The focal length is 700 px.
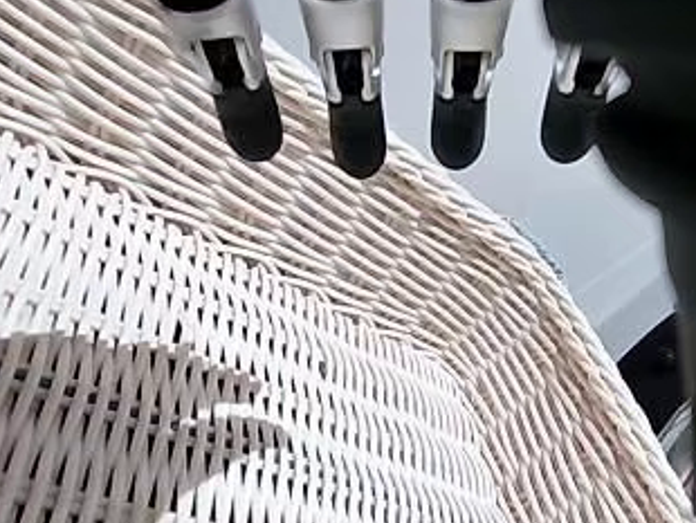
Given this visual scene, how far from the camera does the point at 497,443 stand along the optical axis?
297 millimetres

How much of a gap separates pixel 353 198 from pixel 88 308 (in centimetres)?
11.3

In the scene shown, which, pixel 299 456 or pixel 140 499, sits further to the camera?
pixel 299 456

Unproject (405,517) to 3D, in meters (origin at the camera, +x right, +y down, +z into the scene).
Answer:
(0.020, 0.087, 0.230)

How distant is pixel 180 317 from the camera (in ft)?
0.739

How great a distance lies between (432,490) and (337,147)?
0.473ft

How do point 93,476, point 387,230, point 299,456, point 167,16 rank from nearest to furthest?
point 167,16 → point 93,476 → point 299,456 → point 387,230

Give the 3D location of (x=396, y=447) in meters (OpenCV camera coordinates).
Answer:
(0.018, 0.069, 0.254)

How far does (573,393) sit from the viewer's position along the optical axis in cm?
29.0

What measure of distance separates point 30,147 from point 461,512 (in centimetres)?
19.4

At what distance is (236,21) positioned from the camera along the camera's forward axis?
0.129 metres

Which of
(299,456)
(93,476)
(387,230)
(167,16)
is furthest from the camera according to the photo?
(387,230)

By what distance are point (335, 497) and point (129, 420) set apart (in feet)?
0.231

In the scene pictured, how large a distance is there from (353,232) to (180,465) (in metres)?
0.130

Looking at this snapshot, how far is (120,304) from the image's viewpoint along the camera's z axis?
212 millimetres

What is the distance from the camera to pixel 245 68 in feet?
0.461

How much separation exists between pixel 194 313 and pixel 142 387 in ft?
0.133

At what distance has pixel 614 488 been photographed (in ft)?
0.843

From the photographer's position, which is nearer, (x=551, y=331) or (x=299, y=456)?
(x=299, y=456)

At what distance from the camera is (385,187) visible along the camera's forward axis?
11.03 inches

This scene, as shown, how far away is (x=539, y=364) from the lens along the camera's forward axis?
1.008ft

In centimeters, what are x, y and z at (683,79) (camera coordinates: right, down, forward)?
(2.6, -1.4, 5.5)

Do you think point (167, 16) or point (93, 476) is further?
point (93, 476)
